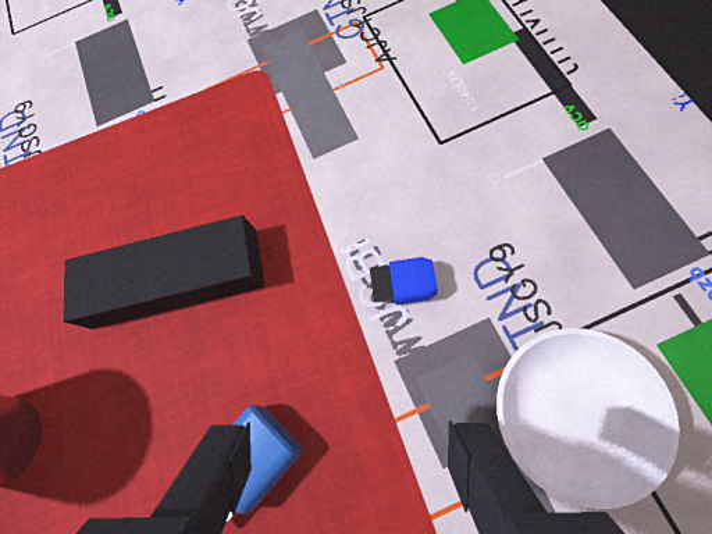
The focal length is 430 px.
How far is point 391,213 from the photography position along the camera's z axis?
0.300 meters

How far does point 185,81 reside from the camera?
0.362 metres

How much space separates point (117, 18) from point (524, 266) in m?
0.419

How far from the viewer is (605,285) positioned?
26.6 centimetres

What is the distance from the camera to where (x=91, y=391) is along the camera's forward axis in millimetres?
286

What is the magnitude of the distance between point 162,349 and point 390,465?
6.58 inches

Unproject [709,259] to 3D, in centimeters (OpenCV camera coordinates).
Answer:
(21.8, -0.5, 26.4)

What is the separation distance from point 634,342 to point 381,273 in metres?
0.156

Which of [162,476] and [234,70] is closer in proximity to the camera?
[162,476]

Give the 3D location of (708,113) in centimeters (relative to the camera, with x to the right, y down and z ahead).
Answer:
(95.9, -41.8, 116.4)

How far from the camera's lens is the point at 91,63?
0.382 m

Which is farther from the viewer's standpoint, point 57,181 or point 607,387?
point 57,181

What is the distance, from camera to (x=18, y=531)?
0.865 ft

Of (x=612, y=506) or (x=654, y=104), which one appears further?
(x=654, y=104)

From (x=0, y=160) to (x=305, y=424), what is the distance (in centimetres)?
34.0

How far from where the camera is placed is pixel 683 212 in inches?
10.82

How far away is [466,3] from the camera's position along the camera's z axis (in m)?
0.350
